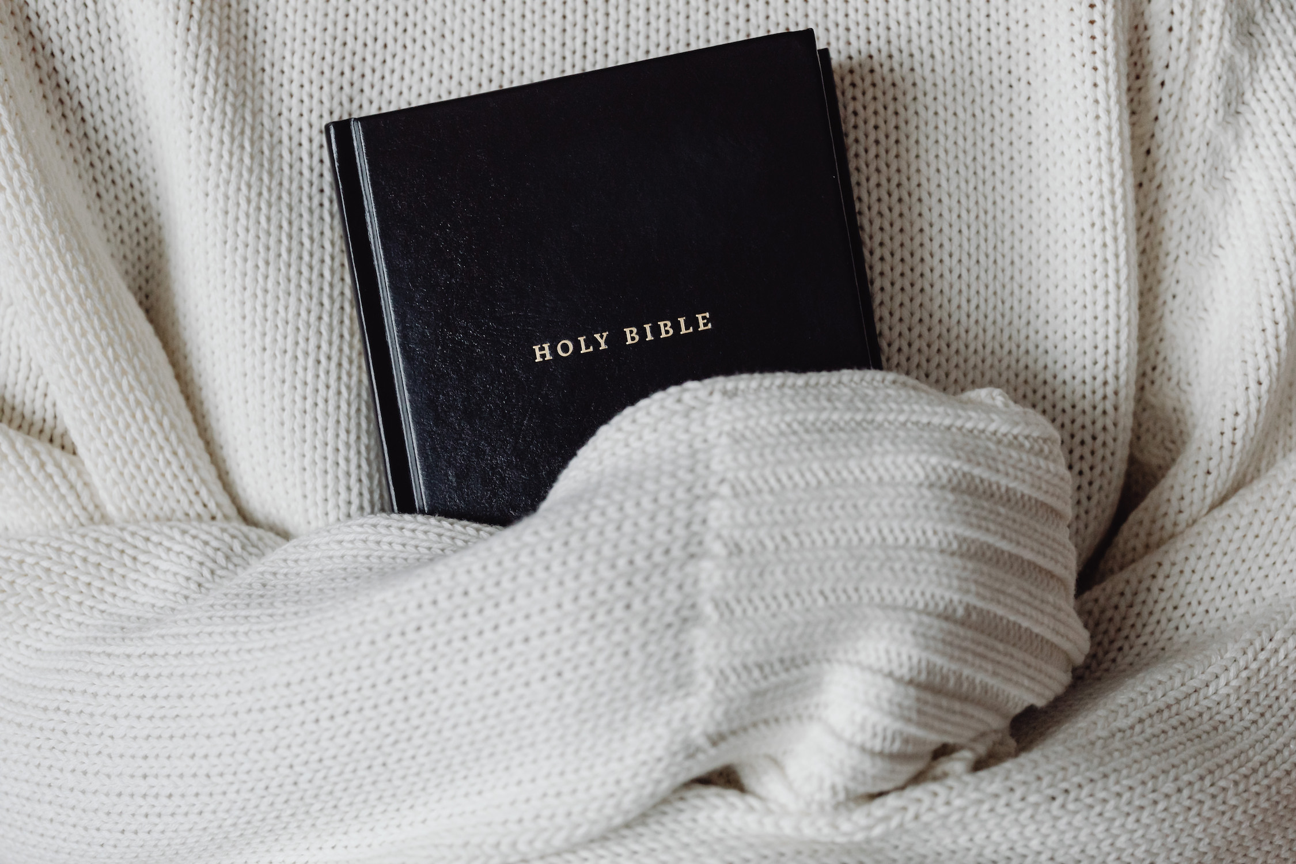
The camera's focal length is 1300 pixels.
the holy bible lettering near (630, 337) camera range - 389 mm
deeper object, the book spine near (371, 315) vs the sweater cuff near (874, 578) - the book spine
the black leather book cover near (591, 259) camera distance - 389 mm
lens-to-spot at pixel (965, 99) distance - 423 mm
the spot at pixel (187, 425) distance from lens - 417 mm
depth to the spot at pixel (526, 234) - 388 mm
